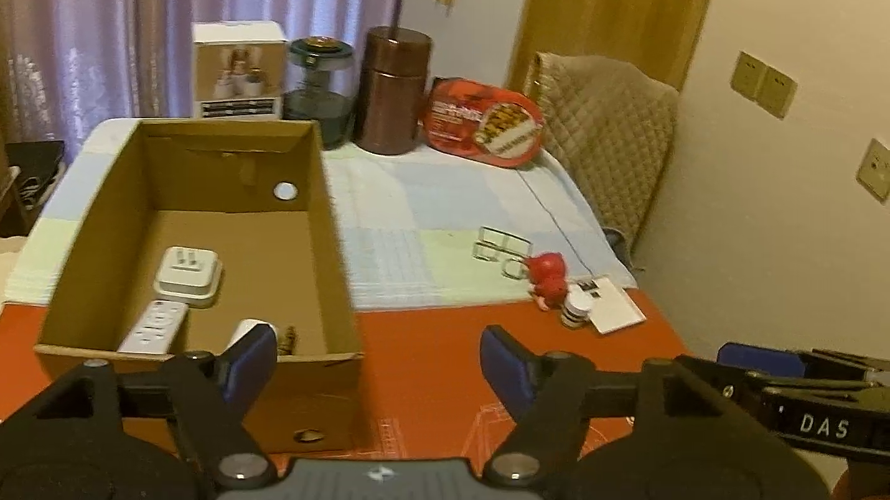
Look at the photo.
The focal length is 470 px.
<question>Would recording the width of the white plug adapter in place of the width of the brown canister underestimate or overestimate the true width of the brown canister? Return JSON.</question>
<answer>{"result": "underestimate"}</answer>
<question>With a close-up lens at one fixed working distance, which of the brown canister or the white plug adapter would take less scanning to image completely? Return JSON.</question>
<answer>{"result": "the white plug adapter"}</answer>
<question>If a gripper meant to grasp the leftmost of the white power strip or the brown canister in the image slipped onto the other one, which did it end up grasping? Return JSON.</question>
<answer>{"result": "the brown canister"}</answer>
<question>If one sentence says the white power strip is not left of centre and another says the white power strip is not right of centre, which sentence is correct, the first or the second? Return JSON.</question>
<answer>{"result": "the second"}</answer>
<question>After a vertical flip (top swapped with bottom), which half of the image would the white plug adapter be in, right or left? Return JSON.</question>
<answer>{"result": "left"}</answer>
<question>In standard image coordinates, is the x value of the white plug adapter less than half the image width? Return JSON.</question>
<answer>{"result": "yes"}</answer>
